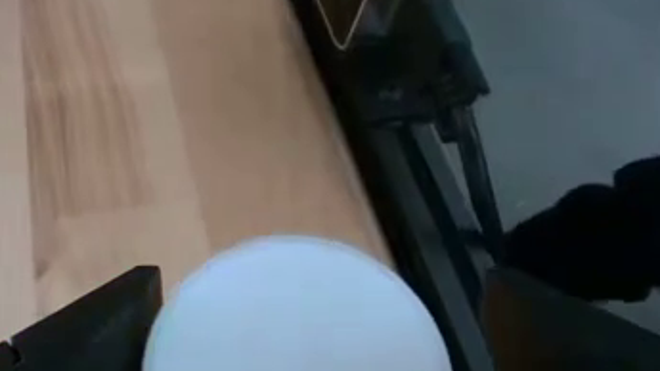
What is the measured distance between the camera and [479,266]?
0.185m

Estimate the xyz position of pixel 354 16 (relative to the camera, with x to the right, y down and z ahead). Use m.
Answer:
(0.007, -0.053, 0.197)

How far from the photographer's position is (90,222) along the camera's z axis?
0.560 feet

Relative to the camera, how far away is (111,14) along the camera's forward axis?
0.218 metres

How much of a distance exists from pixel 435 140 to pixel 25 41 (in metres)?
0.143

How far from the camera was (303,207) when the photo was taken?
0.620 ft

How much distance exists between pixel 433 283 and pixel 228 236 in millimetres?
59

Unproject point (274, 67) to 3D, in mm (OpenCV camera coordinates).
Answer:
(-20, -42, 219)

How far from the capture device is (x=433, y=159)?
0.203 m

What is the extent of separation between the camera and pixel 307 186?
0.193 metres

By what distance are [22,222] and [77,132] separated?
35 mm

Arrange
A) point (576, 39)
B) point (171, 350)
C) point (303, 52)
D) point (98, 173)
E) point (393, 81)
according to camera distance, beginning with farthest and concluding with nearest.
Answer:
point (576, 39) → point (303, 52) → point (393, 81) → point (98, 173) → point (171, 350)

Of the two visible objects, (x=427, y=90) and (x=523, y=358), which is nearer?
(x=523, y=358)

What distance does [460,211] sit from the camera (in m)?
0.194

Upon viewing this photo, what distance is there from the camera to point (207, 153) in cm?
19.3

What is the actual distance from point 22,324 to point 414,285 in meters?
0.108

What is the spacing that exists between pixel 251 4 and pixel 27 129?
0.318 feet

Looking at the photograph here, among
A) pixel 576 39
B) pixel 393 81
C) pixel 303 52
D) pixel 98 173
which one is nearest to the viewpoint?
pixel 98 173

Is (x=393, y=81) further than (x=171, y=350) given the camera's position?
Yes

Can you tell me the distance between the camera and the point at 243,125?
0.202 meters

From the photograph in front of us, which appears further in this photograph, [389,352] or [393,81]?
[393,81]

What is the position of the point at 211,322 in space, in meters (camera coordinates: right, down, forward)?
(-0.018, 0.021, 0.092)

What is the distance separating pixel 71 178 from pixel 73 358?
121mm
